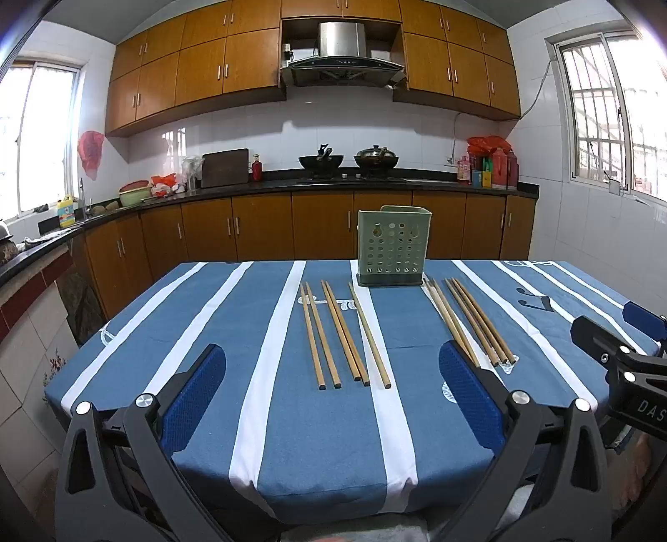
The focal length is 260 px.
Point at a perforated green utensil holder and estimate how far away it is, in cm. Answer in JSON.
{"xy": [392, 243], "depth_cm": 46.3}
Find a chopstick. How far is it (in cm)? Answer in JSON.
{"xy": [369, 335], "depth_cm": 34.3}
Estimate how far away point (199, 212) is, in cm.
150.3
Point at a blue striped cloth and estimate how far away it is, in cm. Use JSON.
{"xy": [279, 445], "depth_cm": 18.8}
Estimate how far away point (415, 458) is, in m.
0.169
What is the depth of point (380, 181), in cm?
158.3
